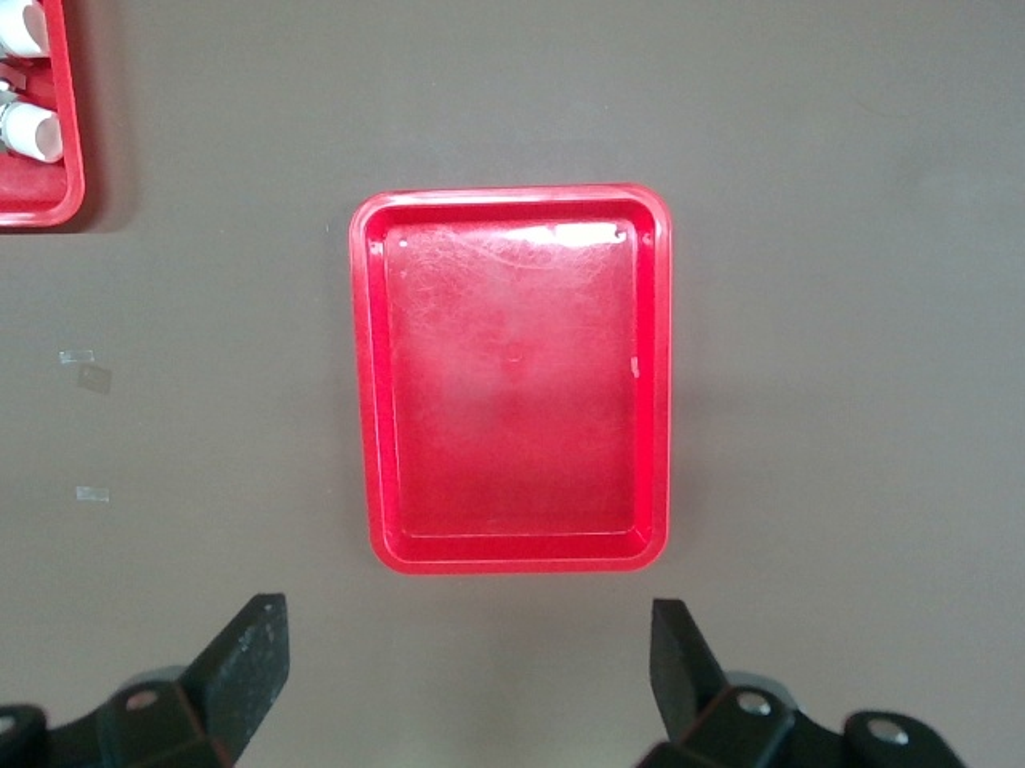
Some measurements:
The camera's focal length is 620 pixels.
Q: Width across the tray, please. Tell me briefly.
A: I'd say 268 mm.
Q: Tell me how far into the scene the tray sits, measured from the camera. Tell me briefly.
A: That's 560 mm.
